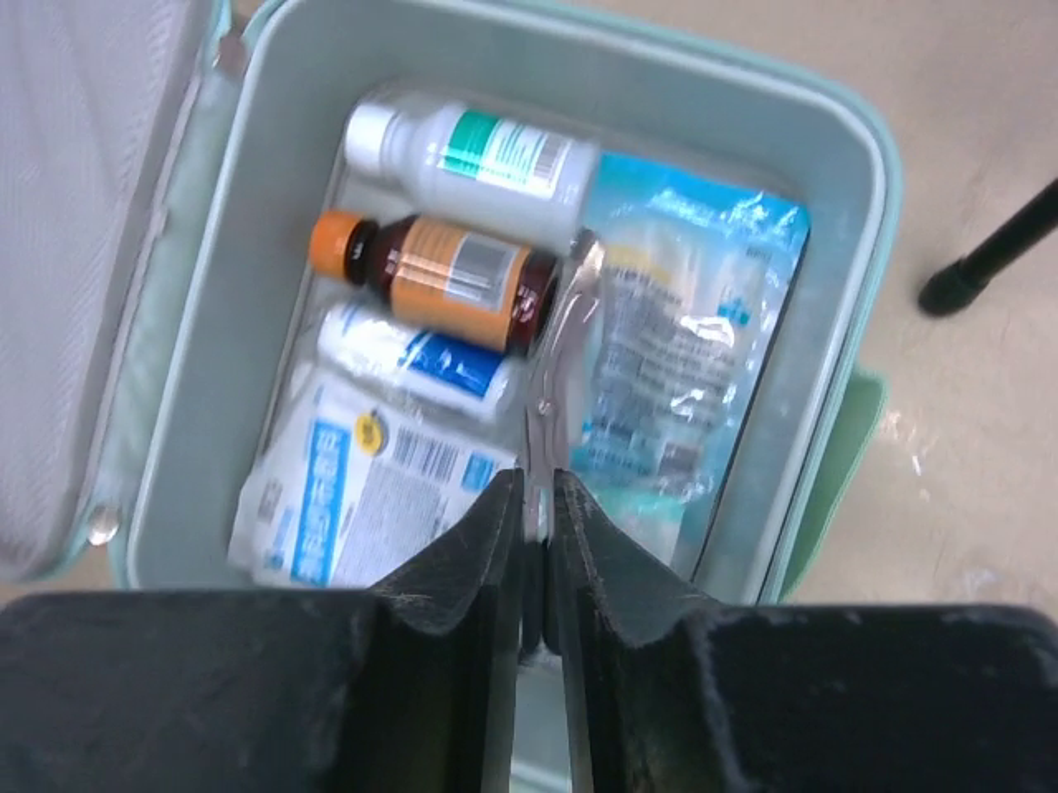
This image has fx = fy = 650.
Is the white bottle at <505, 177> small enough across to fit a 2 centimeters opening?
no

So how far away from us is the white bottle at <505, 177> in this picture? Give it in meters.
~0.241 meters

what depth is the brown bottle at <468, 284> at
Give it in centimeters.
~24.5 centimeters

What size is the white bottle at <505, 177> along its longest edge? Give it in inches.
~3.9 inches

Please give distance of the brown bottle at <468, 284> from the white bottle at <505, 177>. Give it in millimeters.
~42 millimeters

